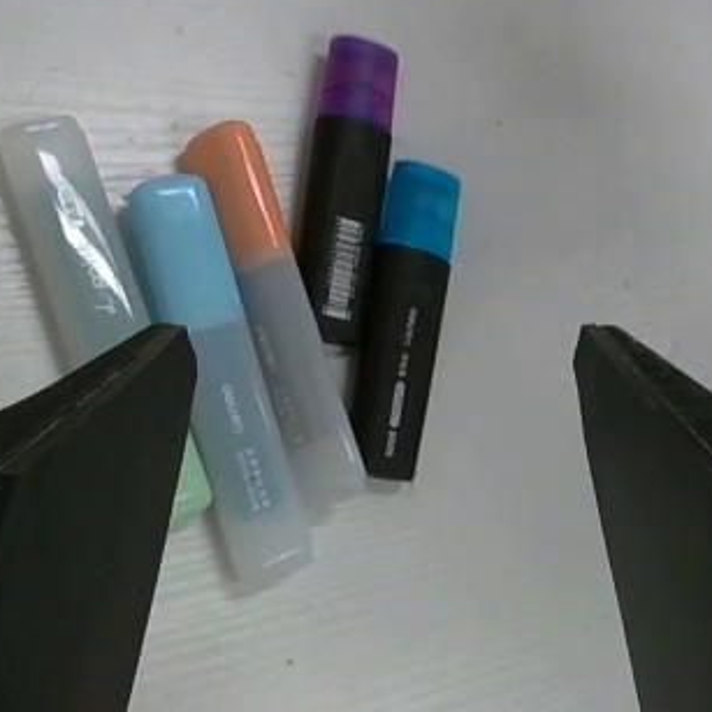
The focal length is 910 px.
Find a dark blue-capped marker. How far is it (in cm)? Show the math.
Location: (418, 228)
Opposite edges: (379, 476), (427, 166)
Span in the image = sqrt((427 - 379)^2 + (476 - 166)^2) = 314 px
Physical span ≈ 10.4 cm
Distance from the camera = focal length * physical span / span in the image = 910 * 10.4 / 314 = 30.1 cm
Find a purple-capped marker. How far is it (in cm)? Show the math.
Location: (356, 100)
Opposite edges: (307, 185), (382, 196)
Span in the image = sqrt((382 - 307)^2 + (196 - 185)^2) = 76 px
Physical span ≈ 2.5 cm
Distance from the camera = focal length * physical span / span in the image = 910 * 2.5 / 76 = 29.9 cm
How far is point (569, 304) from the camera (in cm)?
34.9
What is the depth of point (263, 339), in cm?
26.7
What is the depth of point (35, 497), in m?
0.089
